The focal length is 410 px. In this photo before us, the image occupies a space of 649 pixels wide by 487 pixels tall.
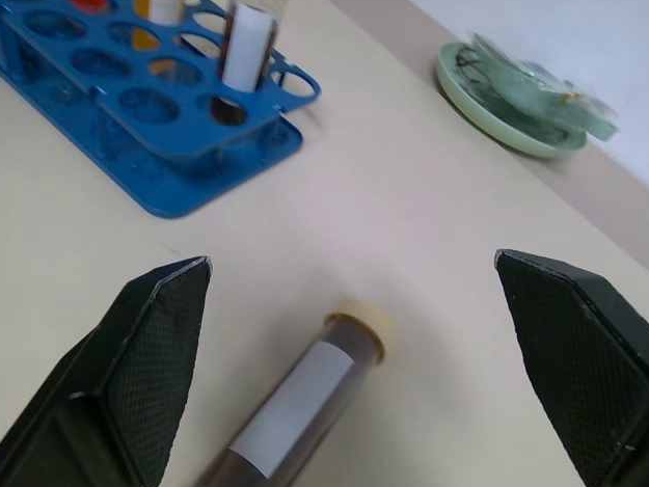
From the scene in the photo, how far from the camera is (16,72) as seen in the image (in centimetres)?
22.2

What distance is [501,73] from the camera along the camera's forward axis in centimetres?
40.9

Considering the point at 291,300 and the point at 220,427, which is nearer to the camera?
the point at 220,427

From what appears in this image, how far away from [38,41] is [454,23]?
0.55 meters

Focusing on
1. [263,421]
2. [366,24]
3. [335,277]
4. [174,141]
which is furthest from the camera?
[366,24]

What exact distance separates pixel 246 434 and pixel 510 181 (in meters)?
0.34

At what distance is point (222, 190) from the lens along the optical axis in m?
0.24

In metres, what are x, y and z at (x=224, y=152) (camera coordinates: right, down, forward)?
(-0.062, -0.057, 0.252)

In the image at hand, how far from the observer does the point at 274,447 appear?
14.0 cm

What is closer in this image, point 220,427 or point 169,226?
point 220,427

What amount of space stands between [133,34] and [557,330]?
0.863 feet

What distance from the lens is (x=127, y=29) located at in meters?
0.23

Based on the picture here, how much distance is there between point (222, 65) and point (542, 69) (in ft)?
1.32

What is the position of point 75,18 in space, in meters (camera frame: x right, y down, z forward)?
(-0.136, -0.123, 0.217)

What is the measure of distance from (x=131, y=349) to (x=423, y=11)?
673 mm

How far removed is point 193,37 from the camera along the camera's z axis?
12.00 inches

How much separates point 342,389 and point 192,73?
18.4 centimetres

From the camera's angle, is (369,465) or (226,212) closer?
(369,465)

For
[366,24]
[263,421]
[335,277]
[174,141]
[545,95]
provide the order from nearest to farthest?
[263,421], [174,141], [335,277], [545,95], [366,24]

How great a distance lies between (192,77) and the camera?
0.738ft

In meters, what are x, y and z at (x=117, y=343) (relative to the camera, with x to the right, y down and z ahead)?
(-0.032, 0.015, 0.062)

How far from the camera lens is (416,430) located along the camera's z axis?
0.601 feet

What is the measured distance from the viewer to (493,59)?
412 millimetres
